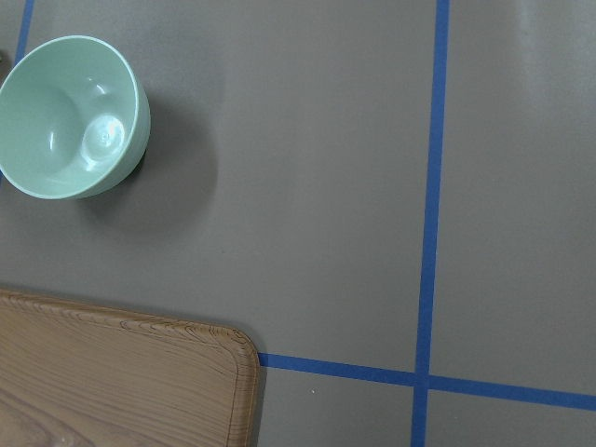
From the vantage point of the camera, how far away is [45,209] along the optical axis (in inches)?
15.67

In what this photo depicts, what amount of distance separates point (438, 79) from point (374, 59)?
54mm

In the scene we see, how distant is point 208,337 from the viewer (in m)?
0.339

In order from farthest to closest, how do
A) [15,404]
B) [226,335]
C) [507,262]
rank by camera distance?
[15,404], [226,335], [507,262]

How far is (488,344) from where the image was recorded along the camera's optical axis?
312 millimetres

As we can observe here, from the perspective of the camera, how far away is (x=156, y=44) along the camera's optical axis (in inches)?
15.70

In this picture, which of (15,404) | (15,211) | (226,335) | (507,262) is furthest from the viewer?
(15,211)

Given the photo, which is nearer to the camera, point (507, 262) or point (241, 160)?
point (507, 262)

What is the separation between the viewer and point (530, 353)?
1.002 ft

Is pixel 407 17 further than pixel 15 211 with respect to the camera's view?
No

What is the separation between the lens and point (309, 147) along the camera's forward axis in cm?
35.7

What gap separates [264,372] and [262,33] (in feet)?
0.940

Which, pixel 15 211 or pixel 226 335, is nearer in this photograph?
pixel 226 335

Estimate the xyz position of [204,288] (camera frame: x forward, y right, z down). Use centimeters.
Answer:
(35.8, -7.8, 5.1)

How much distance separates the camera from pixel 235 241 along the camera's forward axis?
359 mm

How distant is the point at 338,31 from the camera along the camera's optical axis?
0.366 metres

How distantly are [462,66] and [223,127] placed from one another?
201 mm

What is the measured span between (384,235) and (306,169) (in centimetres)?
8.2

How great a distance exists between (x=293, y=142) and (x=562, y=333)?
0.805ft

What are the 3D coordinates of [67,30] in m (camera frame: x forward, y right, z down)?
(0.421, -0.226, -0.191)

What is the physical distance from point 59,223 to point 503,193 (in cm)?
37.7

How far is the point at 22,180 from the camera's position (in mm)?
350

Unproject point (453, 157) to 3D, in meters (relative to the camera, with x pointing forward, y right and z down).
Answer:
(0.333, 0.120, -0.053)
